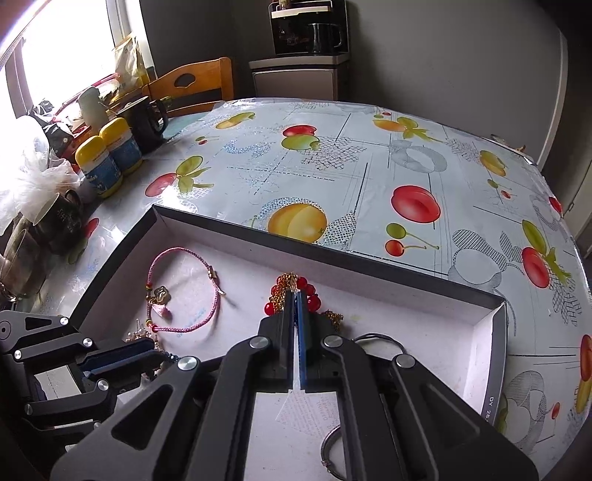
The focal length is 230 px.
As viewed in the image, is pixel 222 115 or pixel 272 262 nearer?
pixel 272 262

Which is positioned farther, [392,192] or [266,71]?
[266,71]

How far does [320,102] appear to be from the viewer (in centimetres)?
40.7

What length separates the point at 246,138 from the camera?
0.338 m

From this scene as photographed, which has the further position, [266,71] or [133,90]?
[266,71]

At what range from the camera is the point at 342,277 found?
143 mm

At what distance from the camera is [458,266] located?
0.512ft

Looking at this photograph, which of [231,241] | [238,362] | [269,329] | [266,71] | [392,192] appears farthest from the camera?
[266,71]

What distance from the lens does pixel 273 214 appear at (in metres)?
0.217

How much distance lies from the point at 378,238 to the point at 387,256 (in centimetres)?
2.0

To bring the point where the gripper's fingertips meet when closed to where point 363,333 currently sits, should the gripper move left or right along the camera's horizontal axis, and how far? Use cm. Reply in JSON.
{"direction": "right", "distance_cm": 4.4}

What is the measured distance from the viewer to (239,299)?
0.159m

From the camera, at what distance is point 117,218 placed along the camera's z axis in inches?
9.95

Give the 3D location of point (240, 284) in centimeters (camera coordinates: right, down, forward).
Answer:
(-4.0, 3.2, 16.7)

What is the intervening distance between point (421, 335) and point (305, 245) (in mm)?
100

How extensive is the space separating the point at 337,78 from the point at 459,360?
1.004 m

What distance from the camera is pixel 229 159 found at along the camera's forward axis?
0.298 meters

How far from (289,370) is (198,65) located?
2.577 ft

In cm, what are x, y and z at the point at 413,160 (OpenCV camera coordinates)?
(16.0, -10.9, 25.7)

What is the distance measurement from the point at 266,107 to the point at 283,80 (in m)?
0.537

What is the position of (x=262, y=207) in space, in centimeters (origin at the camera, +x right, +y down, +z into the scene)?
(-3.1, -3.5, 22.4)

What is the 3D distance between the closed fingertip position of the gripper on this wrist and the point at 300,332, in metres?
0.042

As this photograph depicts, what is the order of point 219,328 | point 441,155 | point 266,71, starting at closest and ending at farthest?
point 219,328
point 441,155
point 266,71

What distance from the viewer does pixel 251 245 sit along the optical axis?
161mm

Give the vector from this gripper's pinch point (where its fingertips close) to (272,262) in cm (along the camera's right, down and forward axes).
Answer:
(-1.6, -2.2, 3.5)

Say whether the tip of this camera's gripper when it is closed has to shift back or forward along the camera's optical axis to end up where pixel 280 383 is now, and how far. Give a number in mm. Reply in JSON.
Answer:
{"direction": "back", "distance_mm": 63}

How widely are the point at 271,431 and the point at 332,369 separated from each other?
79 millimetres
